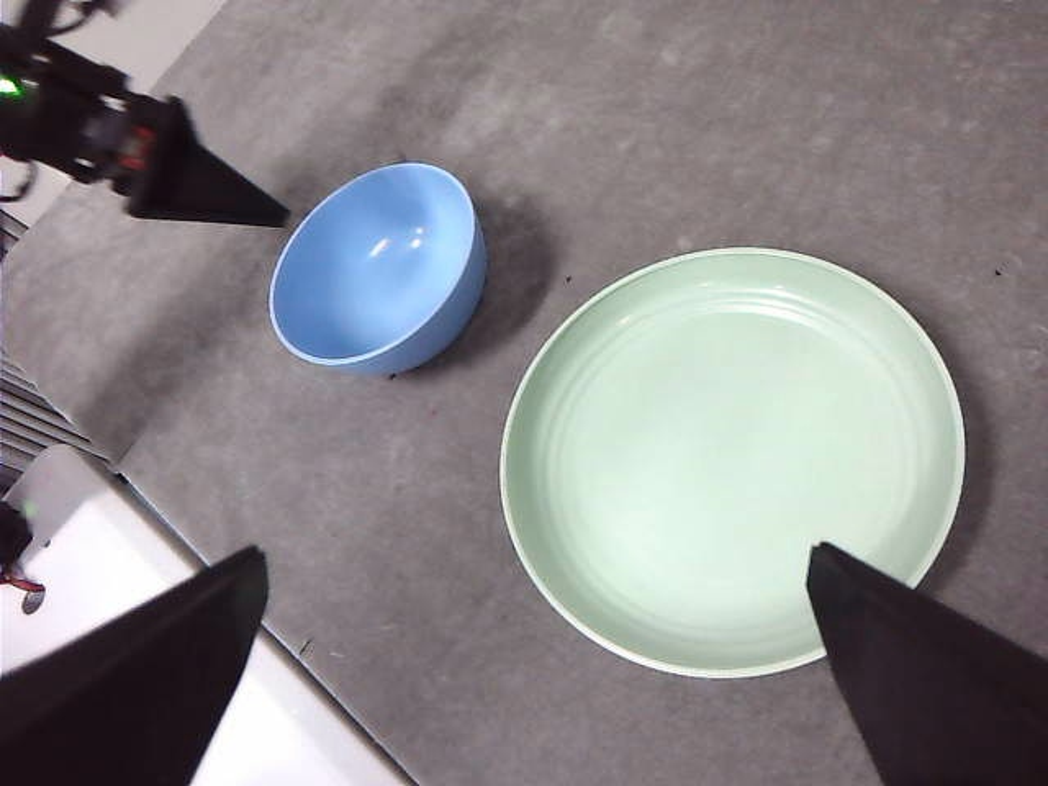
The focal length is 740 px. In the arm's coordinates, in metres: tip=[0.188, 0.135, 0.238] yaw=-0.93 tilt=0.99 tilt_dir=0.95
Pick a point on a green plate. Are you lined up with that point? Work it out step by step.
Green plate: at (740, 408)
Spot straight below the gripper: (764, 731)
Error right in the picture ≈ 0.014 m (measured parallel to the ground, though from here the point appears left of the landing spot)
Error up in the picture ≈ 0.136 m
Picture right, in the arm's axes = (cos(yaw), sin(yaw)) = (cos(-0.93), sin(-0.93)) = (0.598, -0.802)
Picture up, in the arm's axes = (-sin(yaw), cos(yaw)) = (0.802, 0.598)
Move = error right × picture right + error up × picture up = 0.014 × (0.598, -0.802) + 0.136 × (0.802, 0.598) = (0.117, 0.070) m
Target = tip + move = (0.188, 0.135) + (0.117, 0.070) = (0.305, 0.205) m
Distance to move = √(0.117² + 0.070²) = 0.136 m
Lined up (within 0.02 m)? 0.136 ≥ 0.02, so no
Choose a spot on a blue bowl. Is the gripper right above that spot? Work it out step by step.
Blue bowl: at (377, 287)
Spot straight below the gripper: (764, 731)
Error right in the picture ≈ -0.194 m
Error up in the picture ≈ 0.263 m
Picture right, in the arm's axes = (cos(yaw), sin(yaw)) = (cos(-0.93), sin(-0.93)) = (0.598, -0.802)
Picture up, in the arm's axes = (-sin(yaw), cos(yaw)) = (0.802, 0.598)
Move = error right × picture right + error up × picture up = -0.194 × (0.598, -0.802) + 0.263 × (0.802, 0.598) = (0.095, 0.313) m
Target = tip + move = (0.188, 0.135) + (0.095, 0.313) = (0.283, 0.448) m
Distance to move = √(0.095² + 0.313²) = 0.327 m
Lined up (within 0.02 m)? 0.327 ≥ 0.02, so no
